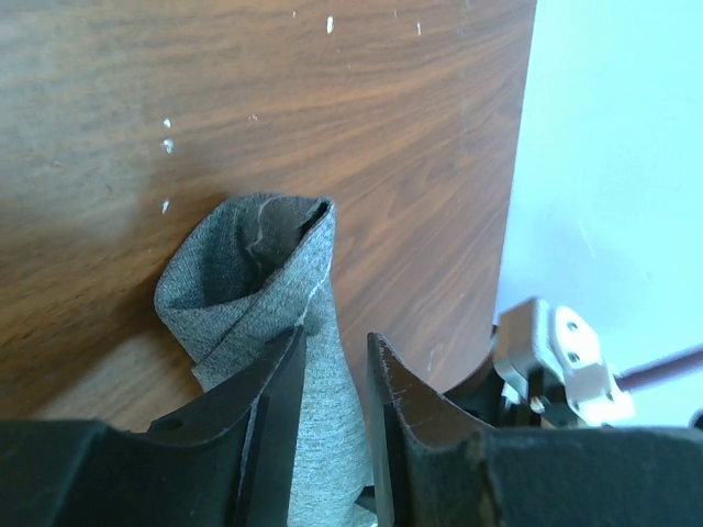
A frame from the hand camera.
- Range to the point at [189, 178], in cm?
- 14.7 cm.
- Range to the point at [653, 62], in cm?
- 44.3 cm.
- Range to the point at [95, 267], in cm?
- 12.7 cm.
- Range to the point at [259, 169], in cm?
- 17.3 cm.
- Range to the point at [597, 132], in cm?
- 50.1 cm.
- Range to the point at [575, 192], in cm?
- 54.6 cm.
